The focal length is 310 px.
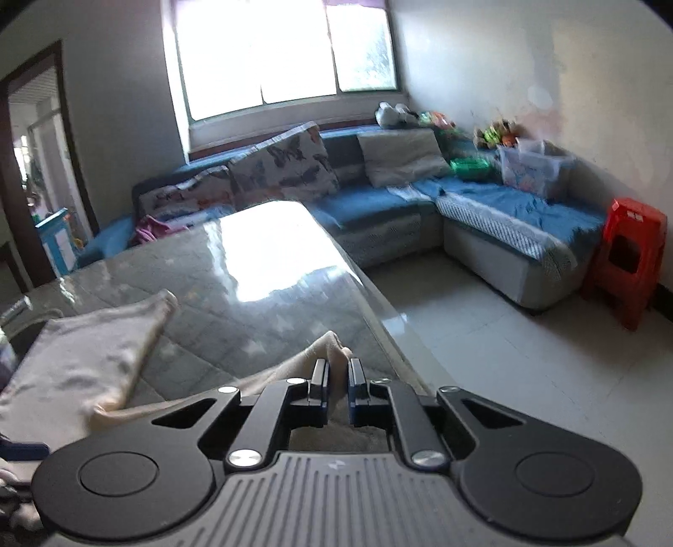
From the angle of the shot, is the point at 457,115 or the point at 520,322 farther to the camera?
the point at 457,115

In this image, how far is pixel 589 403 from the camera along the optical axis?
2.605 feet

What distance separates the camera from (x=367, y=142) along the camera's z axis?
1948 millimetres

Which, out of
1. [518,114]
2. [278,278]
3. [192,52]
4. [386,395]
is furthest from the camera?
[192,52]

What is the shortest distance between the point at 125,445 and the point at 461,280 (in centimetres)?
161.8

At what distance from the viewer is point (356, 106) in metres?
2.524

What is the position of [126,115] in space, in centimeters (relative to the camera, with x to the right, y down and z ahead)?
(-140.7, -117.9, 148.0)

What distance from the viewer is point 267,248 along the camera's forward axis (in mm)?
488

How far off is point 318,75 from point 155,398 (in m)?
3.011

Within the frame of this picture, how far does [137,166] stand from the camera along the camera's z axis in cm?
167.0

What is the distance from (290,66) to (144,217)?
1.879m

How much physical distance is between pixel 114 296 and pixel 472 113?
2481mm

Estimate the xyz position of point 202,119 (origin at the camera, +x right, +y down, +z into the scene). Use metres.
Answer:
(-1.186, -1.527, 2.270)

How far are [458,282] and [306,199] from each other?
1.008 metres

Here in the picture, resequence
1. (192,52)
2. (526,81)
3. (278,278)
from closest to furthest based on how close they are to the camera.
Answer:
(278,278) → (526,81) → (192,52)

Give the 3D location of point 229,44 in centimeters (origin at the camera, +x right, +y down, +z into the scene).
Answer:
(-95.3, -219.9, 199.9)

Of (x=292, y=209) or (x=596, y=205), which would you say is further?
(x=596, y=205)

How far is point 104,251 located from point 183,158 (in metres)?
0.941

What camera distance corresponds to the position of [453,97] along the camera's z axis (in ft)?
6.749

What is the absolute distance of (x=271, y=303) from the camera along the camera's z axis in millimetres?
349

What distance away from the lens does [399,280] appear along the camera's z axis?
1589 mm

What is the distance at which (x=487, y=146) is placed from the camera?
5.866ft

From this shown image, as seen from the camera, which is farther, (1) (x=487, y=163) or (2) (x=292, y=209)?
(1) (x=487, y=163)
